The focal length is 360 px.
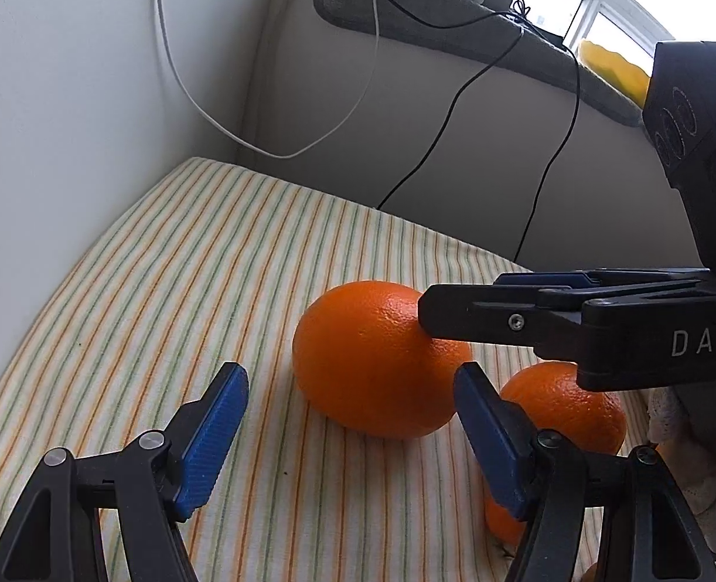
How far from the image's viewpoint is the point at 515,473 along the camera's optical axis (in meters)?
0.07

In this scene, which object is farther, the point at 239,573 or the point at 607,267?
the point at 607,267

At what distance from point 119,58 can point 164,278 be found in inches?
4.80

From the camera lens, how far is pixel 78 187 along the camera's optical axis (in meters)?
0.14

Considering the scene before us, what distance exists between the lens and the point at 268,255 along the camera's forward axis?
0.20 meters

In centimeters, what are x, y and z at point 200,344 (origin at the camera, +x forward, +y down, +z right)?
(15.3, 2.5, -7.2)

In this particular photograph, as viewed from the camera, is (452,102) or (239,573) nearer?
(239,573)

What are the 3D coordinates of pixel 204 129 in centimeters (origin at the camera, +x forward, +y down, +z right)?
(27.8, -14.3, -13.7)

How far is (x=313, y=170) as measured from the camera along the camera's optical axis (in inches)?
16.75

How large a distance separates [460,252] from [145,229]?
22.2 cm

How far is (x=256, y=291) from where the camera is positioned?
0.18 meters

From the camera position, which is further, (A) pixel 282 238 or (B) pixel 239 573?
(A) pixel 282 238

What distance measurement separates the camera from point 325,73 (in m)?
0.34

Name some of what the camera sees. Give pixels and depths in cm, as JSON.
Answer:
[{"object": "striped cloth", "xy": [194, 295], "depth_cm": 16.9}, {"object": "large orange", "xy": [379, 359], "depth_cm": 12.2}]

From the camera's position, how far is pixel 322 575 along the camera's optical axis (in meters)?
0.10

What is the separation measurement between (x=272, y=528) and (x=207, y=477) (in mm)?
58

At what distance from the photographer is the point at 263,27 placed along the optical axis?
30.4 cm

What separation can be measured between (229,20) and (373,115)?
194 millimetres
